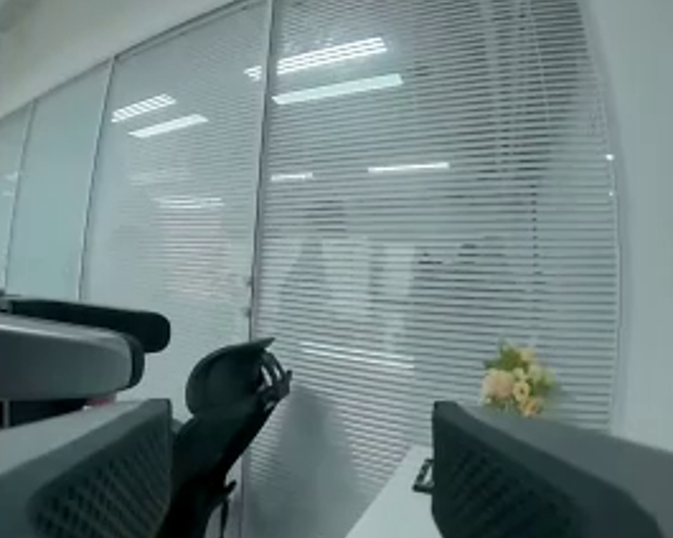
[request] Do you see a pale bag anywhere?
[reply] No.
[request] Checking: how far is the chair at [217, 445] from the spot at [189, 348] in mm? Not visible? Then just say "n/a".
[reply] 638 millimetres.
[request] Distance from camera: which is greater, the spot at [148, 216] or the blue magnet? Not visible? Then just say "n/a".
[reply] n/a
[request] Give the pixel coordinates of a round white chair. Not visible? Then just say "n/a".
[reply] n/a
